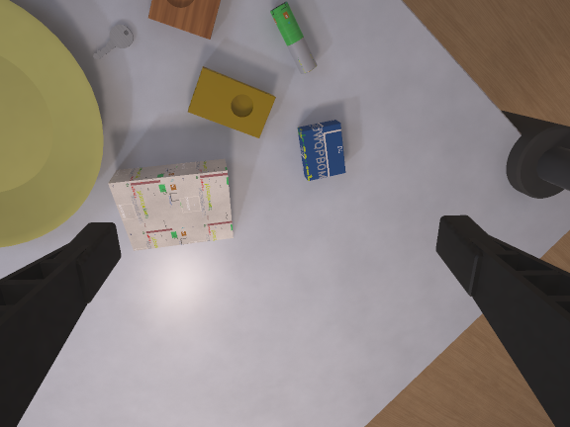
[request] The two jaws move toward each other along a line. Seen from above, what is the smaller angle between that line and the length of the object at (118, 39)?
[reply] 33°
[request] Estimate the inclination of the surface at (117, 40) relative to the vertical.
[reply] 89°
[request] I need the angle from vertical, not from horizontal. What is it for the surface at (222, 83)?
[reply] 90°
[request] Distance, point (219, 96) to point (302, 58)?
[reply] 8.7 centimeters
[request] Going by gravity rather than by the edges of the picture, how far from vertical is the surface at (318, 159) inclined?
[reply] 90°
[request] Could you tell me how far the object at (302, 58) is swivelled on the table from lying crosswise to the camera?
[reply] 62°
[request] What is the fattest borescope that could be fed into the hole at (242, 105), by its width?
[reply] 2.2 centimeters
